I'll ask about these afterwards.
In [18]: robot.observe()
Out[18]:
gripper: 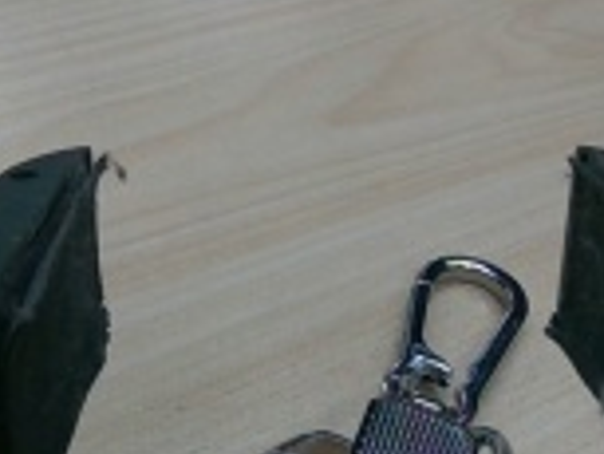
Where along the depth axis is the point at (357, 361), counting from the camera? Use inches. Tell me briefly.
Approximately 6.0 in.
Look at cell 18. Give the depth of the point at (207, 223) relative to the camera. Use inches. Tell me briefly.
6.8 in, roughly.
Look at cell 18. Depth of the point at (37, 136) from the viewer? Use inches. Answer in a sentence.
It's 7.3 in away.
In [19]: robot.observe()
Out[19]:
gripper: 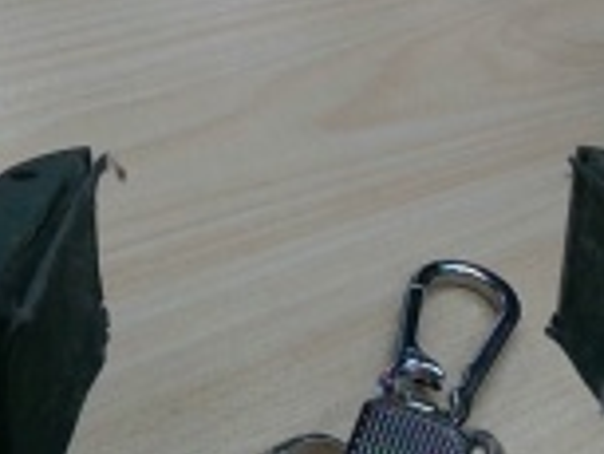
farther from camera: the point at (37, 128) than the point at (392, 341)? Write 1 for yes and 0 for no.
1
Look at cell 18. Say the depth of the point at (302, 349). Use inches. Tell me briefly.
6.0 in.
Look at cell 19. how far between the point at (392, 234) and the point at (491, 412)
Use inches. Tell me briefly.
Looks like 1.7 in.
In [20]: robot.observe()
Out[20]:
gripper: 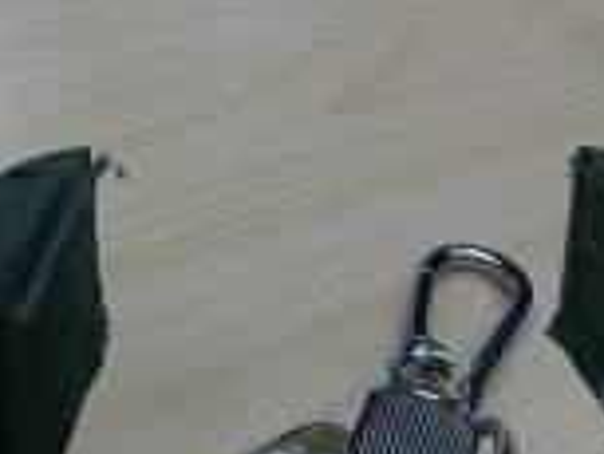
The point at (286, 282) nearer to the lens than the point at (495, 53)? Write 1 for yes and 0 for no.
1
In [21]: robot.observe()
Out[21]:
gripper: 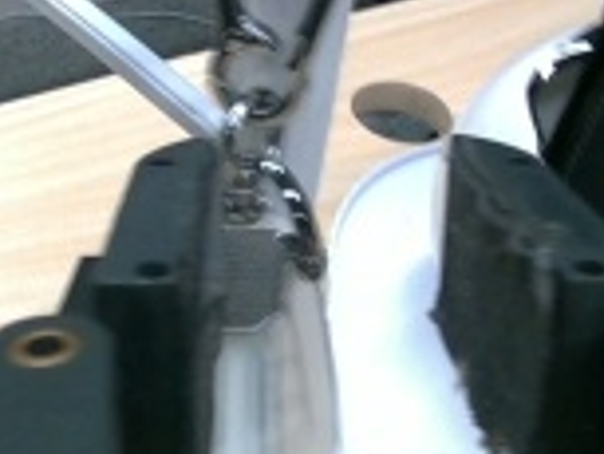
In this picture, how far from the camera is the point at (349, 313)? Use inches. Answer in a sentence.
That's 11.3 in.
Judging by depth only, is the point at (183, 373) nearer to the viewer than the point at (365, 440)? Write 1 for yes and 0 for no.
1
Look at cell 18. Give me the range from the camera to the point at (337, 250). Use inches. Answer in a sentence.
I'd say 6.7 in.
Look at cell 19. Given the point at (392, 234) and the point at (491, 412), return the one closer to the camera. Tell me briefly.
the point at (491, 412)
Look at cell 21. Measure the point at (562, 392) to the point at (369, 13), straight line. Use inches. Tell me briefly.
15.7 in
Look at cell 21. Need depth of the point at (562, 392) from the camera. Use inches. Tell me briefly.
Roughly 3.1 in from the viewpoint.
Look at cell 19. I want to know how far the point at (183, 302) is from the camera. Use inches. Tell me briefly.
Roughly 6.2 in.
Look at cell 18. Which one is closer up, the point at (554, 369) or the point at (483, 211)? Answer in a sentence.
The point at (554, 369) is in front.
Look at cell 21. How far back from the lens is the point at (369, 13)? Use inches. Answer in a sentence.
I'd estimate 17.9 in.
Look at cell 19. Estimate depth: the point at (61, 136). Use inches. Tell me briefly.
About 7.4 in.
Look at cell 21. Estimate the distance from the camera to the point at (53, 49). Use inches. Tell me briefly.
Depth: 60.1 in.
